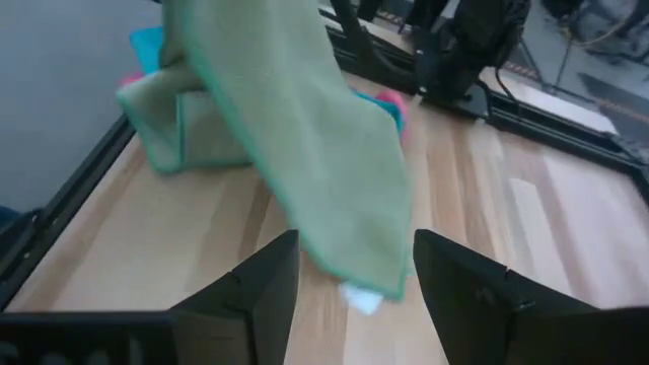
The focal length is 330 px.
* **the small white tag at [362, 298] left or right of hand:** Right.
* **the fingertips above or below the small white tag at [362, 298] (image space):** Above.
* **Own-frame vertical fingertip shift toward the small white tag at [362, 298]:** Down.
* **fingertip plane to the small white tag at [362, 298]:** 143 mm.
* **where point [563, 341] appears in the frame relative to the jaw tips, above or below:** Below.
